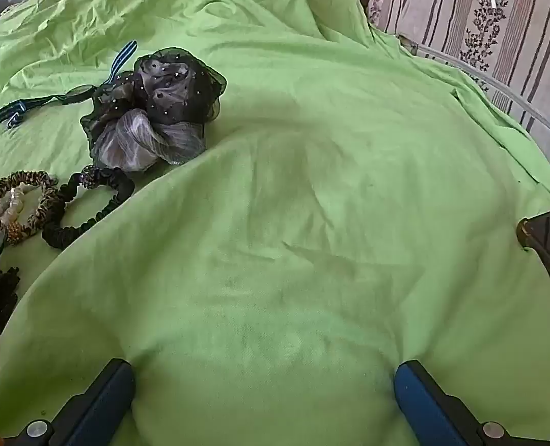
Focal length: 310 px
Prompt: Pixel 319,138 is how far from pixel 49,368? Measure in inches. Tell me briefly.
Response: Straight line: 7.8 inches.

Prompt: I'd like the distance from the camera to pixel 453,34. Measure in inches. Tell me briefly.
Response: 12.0 inches, roughly.

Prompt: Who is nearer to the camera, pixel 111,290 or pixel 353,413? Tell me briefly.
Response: The closer one is pixel 353,413.

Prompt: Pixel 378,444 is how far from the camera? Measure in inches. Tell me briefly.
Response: The camera is 2.8 inches from pixel 378,444.

